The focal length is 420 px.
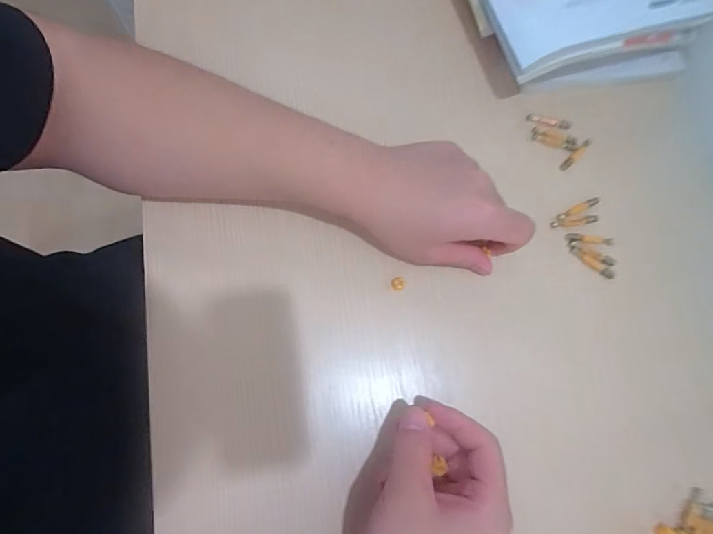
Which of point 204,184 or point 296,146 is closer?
point 296,146

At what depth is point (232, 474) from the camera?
31.1 cm

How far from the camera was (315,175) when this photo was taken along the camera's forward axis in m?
0.302

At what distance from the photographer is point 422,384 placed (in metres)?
0.344

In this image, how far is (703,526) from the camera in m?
0.301

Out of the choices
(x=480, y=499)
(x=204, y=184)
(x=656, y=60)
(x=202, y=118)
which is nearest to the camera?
(x=480, y=499)

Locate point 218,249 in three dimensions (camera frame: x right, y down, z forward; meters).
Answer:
(-0.114, -0.015, 0.343)

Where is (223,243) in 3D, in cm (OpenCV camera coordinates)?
(-11.0, -2.0, 34.4)

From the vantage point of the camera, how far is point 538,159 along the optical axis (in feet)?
1.219

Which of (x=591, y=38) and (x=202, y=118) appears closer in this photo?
(x=202, y=118)

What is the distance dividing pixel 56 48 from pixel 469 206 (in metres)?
0.295

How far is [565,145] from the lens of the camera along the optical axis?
371 mm

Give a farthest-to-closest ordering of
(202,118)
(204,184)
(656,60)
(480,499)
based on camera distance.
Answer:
(656,60) → (204,184) → (202,118) → (480,499)

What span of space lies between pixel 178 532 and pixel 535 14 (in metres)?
0.477

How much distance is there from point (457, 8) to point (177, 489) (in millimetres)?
491

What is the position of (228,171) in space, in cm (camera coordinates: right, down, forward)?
(-9.7, -7.2, 31.3)

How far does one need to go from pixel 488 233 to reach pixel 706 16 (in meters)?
0.274

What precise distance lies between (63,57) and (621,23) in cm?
41.2

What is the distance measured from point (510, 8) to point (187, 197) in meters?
0.306

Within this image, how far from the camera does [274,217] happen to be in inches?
13.71

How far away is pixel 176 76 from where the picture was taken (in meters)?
0.291

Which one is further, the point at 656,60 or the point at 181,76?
the point at 656,60

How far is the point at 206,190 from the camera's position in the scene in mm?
325
